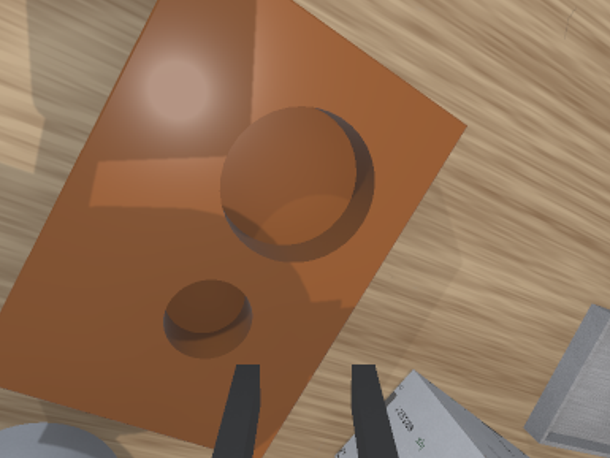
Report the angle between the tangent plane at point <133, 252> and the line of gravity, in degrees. 90
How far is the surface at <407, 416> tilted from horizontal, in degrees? 90
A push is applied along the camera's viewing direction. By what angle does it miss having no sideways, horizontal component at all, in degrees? 23
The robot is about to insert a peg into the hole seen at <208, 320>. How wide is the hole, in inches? 1
